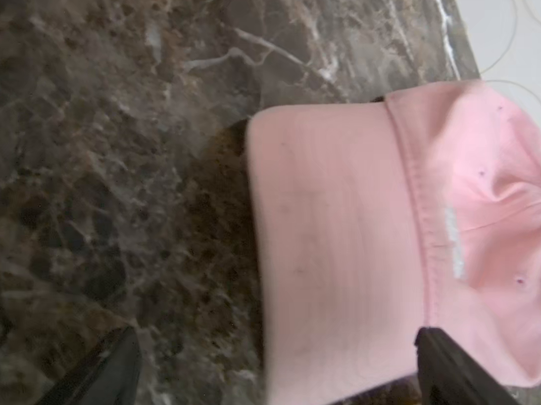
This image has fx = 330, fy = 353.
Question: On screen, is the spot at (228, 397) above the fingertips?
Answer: no

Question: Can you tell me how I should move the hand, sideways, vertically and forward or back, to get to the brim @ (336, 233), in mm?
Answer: right by 23mm / up by 5mm / forward by 38mm

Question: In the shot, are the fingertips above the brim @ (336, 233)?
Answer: no

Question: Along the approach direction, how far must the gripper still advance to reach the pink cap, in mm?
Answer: 53mm

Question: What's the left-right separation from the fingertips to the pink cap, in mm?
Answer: right by 64mm

